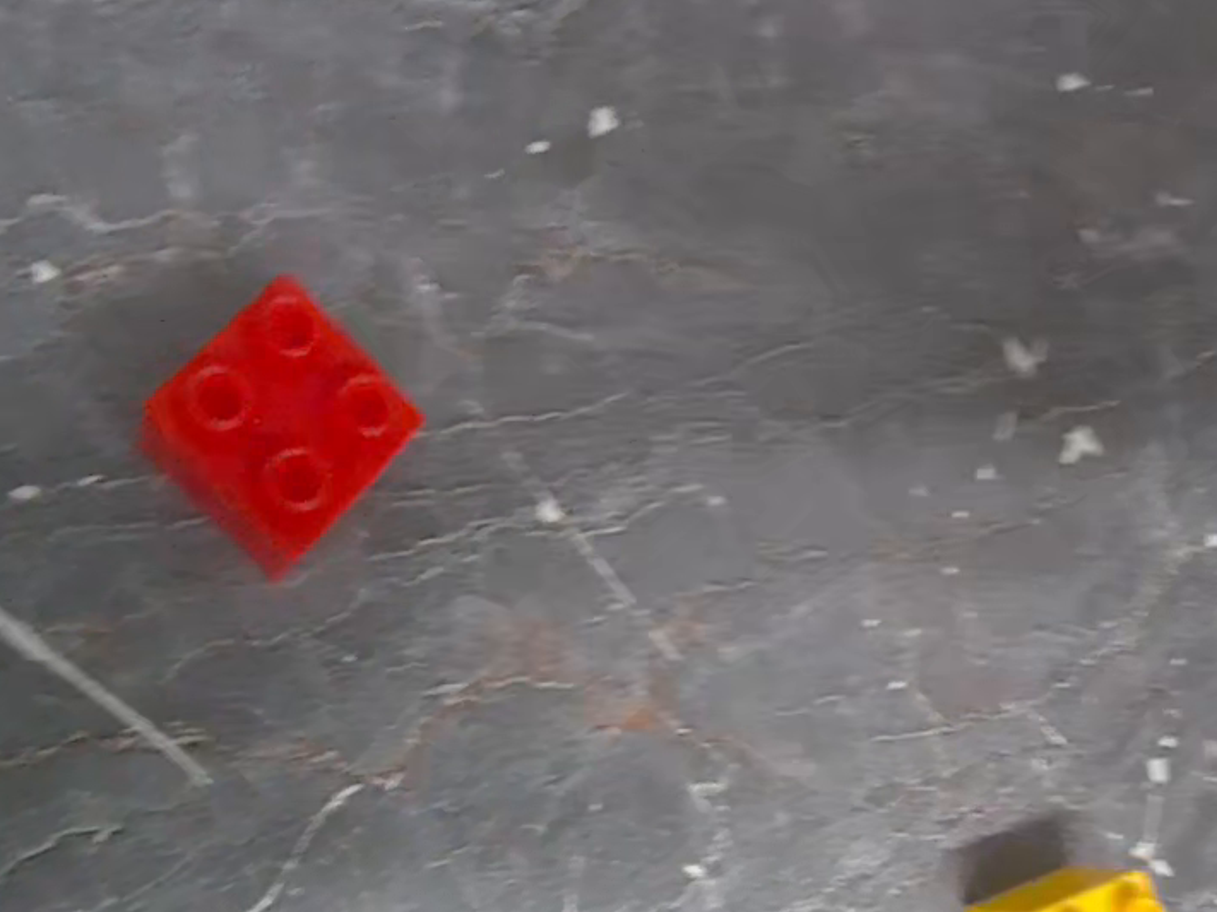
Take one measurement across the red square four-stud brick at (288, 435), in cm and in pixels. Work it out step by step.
Physical span ≈ 3.1 cm
Edges: (203, 350), (355, 502)
Span in the image = sqrt((355 - 203)^2 + (502 - 350)^2) = 215 px
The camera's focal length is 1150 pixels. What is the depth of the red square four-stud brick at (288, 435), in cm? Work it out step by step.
Distance = focal length * physical span / span in the image = 1150 * 3.1 / 215 = 16.6 cm
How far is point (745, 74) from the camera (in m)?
0.25
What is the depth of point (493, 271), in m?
0.22
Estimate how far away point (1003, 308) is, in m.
0.27
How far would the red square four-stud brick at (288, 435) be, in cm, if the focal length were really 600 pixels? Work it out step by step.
Distance = focal length * physical span / span in the image = 600 * 3.1 / 215 = 8.7 cm
